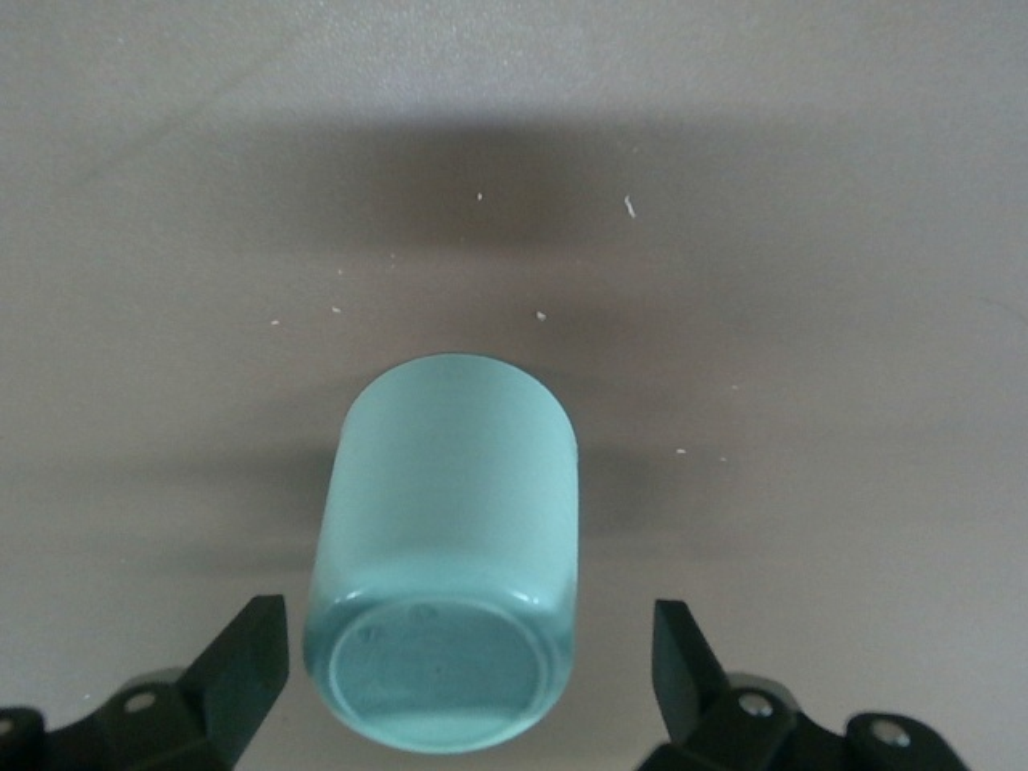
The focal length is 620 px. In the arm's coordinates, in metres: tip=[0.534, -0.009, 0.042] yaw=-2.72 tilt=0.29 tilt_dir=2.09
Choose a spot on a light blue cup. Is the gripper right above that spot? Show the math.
Light blue cup: pixel (440, 635)
Going straight down, the gripper lands at: (477, 614)
Error right in the picture ≈ -0.005 m
Error up in the picture ≈ 0.028 m, ignoring height (the point only appears below the landing spot because of the viewpoint)
Picture right, in the arm's axes = (cos(yaw), sin(yaw)) = (cos(-2.72), sin(-2.72)) = (-0.912, -0.409)
Picture up, in the arm's axes = (-sin(yaw), cos(yaw)) = (0.409, -0.912)
Move = error right * picture right + error up * picture up = -0.005 * (-0.912, -0.409) + 0.028 * (0.409, -0.912) = (0.016, -0.023) m
New position = tip + move = (0.534, -0.009) + (0.016, -0.023) = (0.550, -0.032) m
Length of the move = sqrt(0.016^2 + (-0.023)^2) = 0.028 m
Lined up (within 0.02 m)? 0.028 >= 0.02, so no
